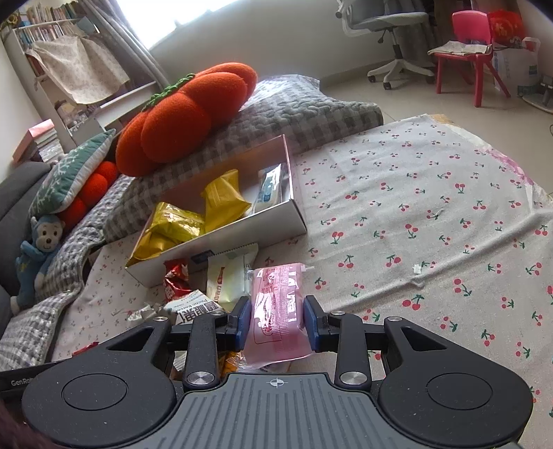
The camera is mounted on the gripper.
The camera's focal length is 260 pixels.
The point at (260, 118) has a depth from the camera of forty-six centimetres.
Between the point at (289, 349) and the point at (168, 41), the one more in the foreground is the point at (289, 349).
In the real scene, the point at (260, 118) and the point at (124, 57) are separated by two hundred five centimetres, point to point.
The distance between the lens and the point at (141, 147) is forty-five centimetres.
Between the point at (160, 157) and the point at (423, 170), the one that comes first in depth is the point at (423, 170).
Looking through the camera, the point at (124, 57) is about one hundred fifty-seven centimetres away.
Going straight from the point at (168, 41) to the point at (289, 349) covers two hundred forty-six centimetres.
